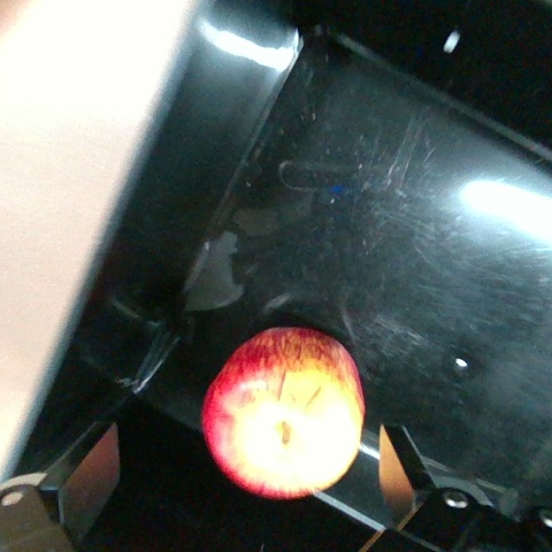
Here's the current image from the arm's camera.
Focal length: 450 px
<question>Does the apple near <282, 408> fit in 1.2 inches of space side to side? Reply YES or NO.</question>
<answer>NO</answer>
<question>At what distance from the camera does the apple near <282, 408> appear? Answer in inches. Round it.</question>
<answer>~7 inches</answer>
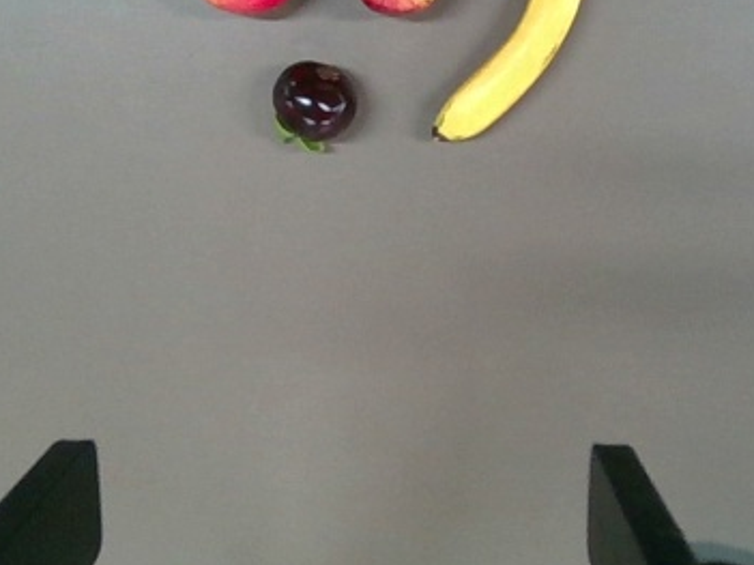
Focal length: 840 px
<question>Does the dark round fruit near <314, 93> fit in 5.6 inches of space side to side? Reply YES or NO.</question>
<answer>YES</answer>
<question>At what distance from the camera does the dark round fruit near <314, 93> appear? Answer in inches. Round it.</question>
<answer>~23 inches</answer>
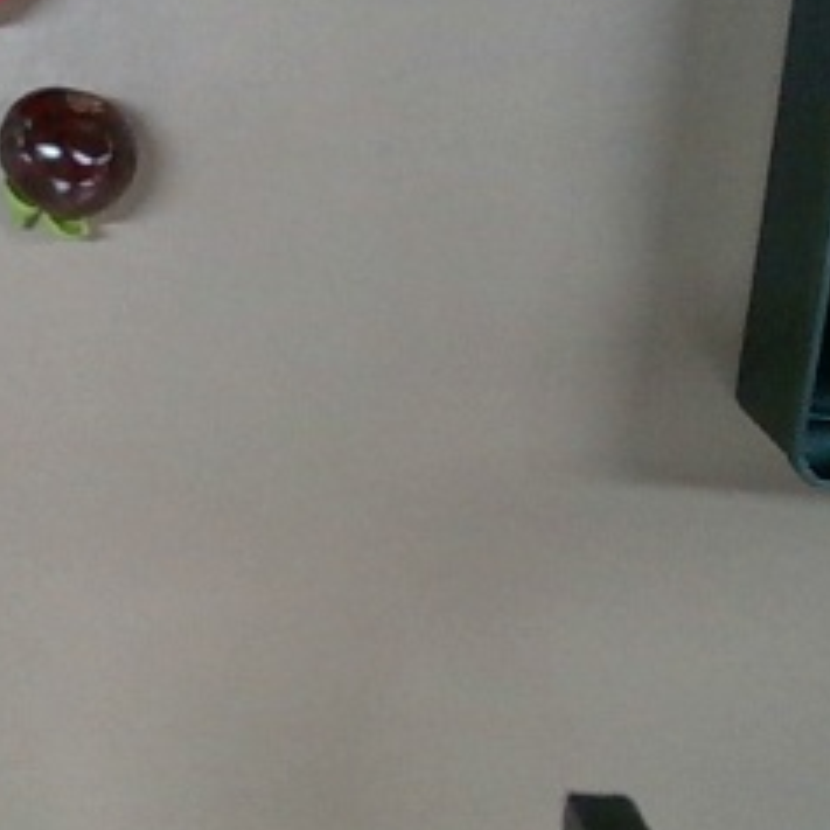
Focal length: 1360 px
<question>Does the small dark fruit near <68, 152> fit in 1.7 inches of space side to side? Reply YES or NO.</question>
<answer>NO</answer>
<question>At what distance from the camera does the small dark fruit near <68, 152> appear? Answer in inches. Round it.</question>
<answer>~23 inches</answer>
